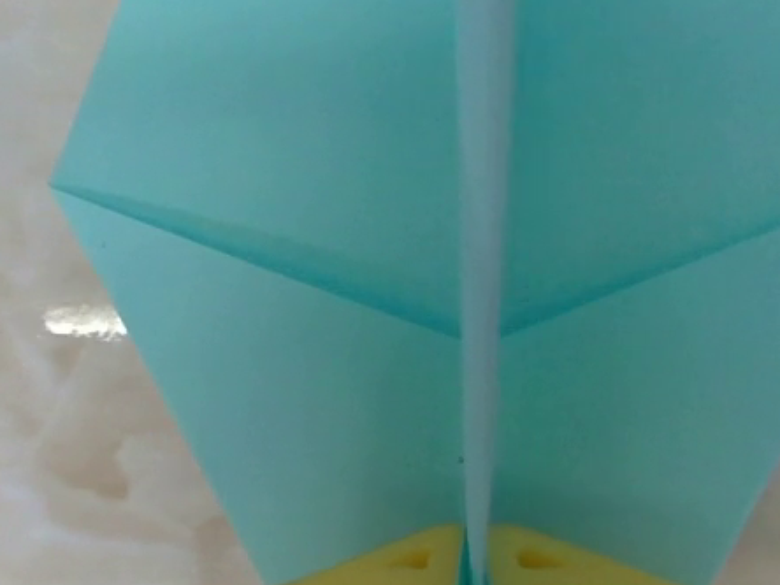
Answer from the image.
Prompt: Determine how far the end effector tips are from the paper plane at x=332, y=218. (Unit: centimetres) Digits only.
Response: 5.0

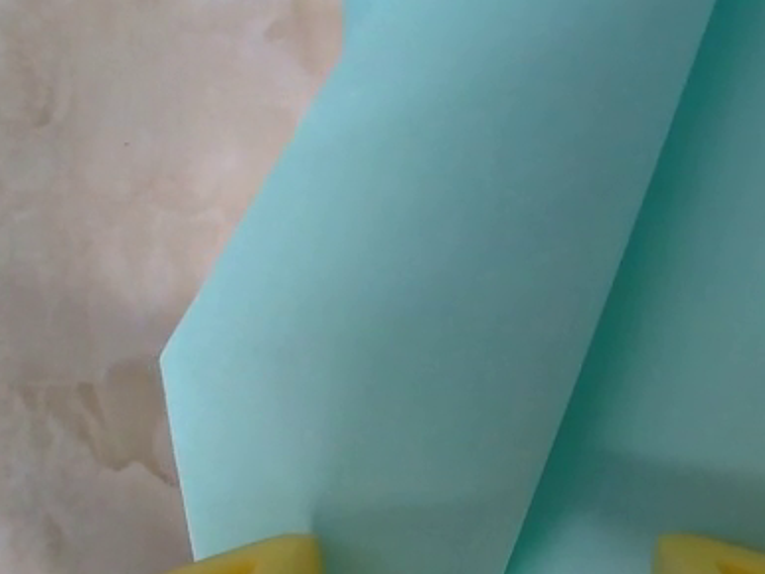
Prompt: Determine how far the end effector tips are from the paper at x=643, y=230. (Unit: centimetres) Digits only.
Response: 4.5

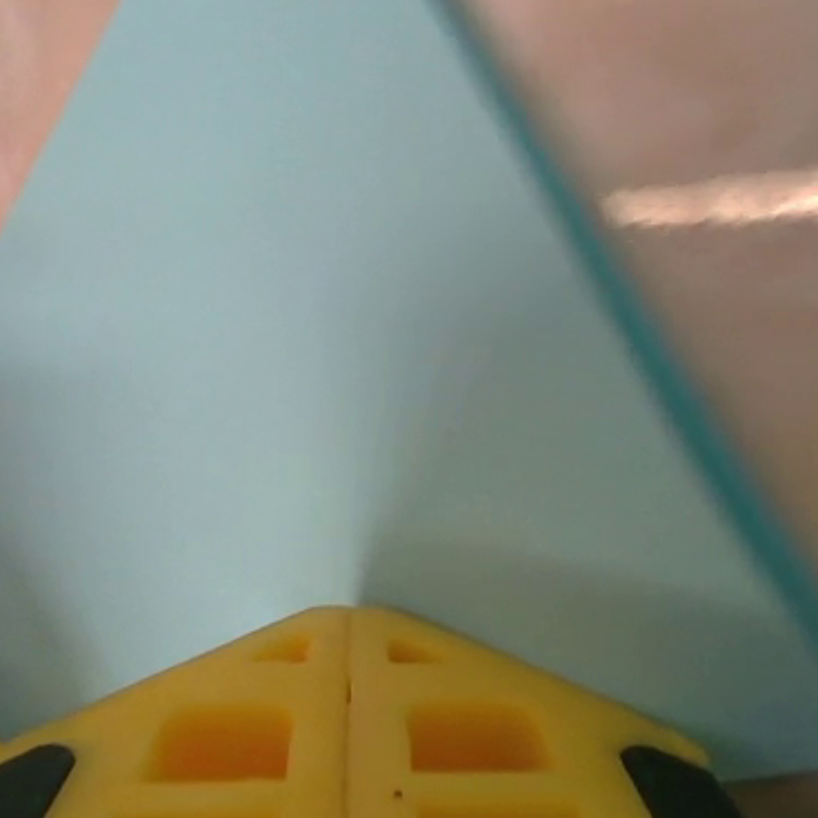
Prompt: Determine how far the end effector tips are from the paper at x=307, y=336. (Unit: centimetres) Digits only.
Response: 3.4

